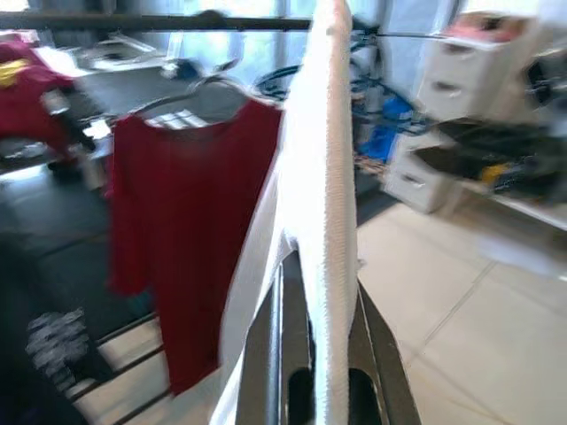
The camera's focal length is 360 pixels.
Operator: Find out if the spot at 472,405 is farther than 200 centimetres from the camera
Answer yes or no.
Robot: No
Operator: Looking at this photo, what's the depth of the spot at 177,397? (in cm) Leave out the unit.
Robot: 89.0
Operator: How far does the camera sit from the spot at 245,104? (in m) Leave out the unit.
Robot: 0.547
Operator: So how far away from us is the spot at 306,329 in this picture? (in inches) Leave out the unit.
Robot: 2.7
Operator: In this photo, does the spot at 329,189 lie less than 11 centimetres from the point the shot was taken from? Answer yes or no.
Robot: Yes
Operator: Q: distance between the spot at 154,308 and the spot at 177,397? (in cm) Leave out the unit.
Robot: 34.1
